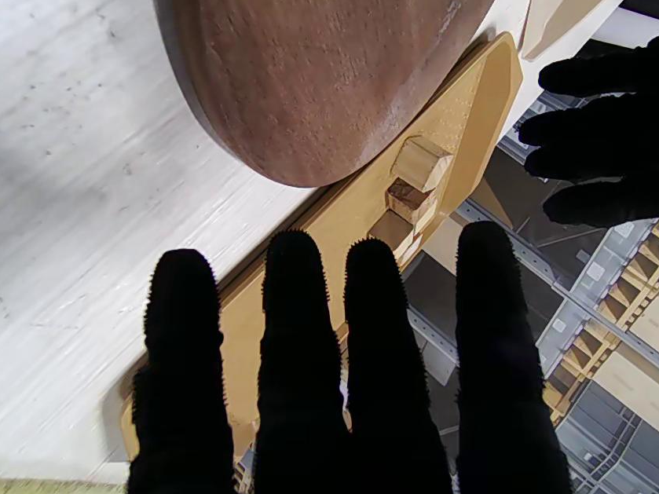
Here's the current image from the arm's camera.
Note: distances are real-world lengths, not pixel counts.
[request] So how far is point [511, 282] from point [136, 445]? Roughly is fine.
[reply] 18 cm
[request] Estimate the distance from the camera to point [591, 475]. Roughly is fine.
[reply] 50 cm
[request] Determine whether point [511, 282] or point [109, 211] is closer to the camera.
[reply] Point [511, 282]
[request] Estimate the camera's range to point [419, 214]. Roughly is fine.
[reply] 32 cm
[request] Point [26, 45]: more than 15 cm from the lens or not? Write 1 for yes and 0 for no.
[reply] 0
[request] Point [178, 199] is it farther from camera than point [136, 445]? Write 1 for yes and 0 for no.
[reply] 0
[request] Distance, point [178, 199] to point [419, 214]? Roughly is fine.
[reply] 20 cm
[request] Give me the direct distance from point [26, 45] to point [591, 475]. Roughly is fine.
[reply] 64 cm
